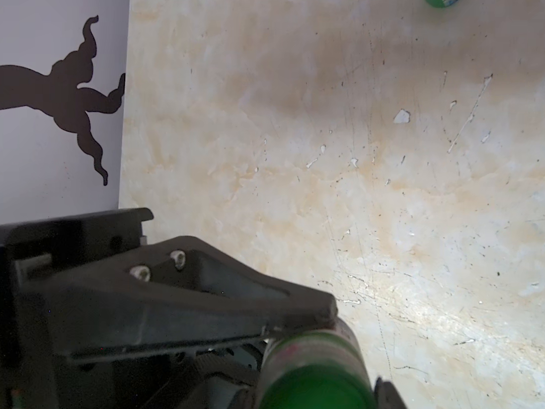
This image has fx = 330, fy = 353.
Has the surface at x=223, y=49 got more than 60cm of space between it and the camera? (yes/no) no
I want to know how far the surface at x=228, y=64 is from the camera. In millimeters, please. 403mm
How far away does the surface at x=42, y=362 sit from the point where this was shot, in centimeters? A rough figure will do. 10cm
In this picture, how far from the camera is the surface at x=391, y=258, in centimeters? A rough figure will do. 29cm
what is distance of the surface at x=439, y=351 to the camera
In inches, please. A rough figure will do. 10in
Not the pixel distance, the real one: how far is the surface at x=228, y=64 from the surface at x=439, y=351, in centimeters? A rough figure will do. 36cm
